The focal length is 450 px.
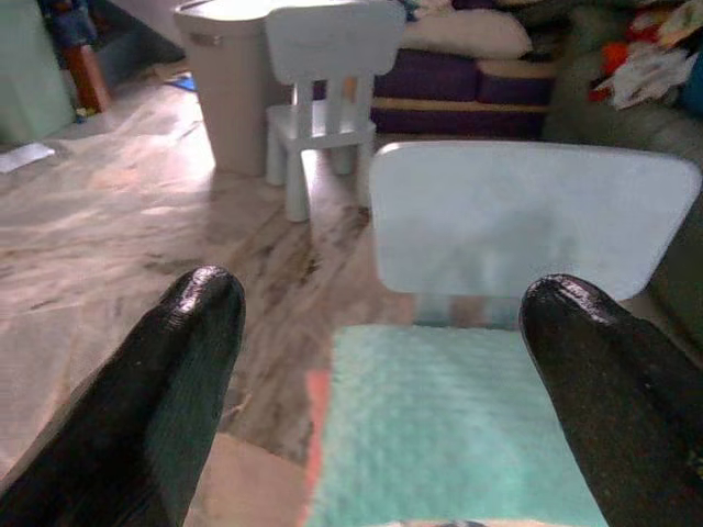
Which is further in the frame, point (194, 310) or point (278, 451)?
point (278, 451)

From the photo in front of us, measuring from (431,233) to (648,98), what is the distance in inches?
43.39

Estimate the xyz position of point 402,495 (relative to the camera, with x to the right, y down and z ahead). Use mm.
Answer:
(42, 215, 414)

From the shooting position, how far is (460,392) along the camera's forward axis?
1.530 ft

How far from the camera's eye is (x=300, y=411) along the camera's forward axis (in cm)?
98.0

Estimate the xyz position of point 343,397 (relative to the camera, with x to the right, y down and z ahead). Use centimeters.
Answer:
(-1.5, 14.8, 49.3)

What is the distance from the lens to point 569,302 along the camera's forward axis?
0.087 m

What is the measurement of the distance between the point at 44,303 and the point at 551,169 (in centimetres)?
128.2

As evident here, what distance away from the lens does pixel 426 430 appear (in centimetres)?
44.0

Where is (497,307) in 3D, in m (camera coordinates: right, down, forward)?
(0.188, 0.061, 0.607)

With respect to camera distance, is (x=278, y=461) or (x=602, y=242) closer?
(x=602, y=242)

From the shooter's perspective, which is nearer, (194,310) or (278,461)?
(194,310)

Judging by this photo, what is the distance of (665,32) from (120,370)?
5.852 ft

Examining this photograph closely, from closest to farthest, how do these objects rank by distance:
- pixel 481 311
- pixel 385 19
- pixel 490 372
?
pixel 490 372, pixel 481 311, pixel 385 19

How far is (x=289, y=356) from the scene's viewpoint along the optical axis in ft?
3.573

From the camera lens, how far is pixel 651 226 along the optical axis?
0.542 metres

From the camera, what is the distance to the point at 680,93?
118.5cm

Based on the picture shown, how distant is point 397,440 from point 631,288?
0.376 metres

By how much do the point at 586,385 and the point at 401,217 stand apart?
46.7cm

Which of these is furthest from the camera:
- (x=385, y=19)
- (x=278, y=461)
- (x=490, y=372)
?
(x=385, y=19)

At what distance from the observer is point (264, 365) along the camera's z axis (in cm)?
107.0

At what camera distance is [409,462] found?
0.425 metres

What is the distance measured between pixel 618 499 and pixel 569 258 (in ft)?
1.781
